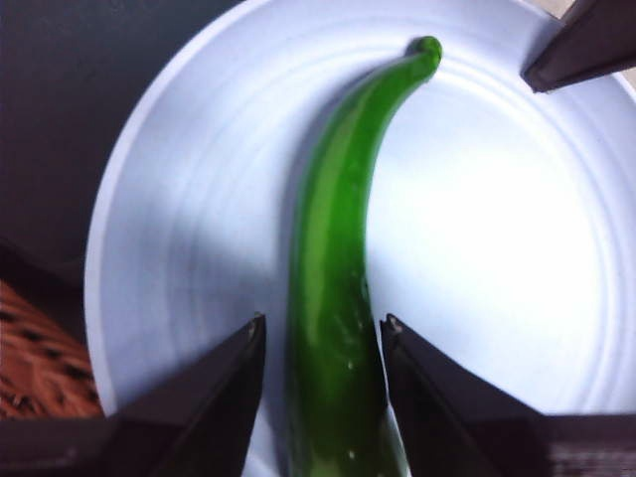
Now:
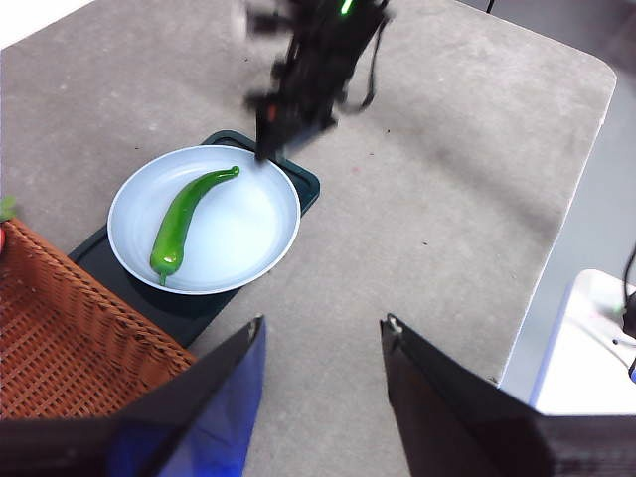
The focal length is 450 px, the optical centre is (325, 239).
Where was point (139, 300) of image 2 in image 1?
out of view
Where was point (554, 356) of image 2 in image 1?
out of view
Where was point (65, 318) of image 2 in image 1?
out of view
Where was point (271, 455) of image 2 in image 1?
out of view
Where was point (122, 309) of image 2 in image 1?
out of view
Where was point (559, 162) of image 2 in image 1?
out of view
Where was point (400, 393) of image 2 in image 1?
on the gripper
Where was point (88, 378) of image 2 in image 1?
out of view
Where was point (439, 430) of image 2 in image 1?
on the gripper
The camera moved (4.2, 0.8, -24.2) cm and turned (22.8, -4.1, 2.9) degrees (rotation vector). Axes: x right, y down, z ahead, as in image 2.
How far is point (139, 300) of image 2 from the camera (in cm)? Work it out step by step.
Same point in image 1: out of view, so can't triangulate
Estimated depth: about 45.6 cm
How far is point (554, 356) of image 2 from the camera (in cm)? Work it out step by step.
Same point in image 1: out of view, so can't triangulate
Estimated depth: about 46.3 cm
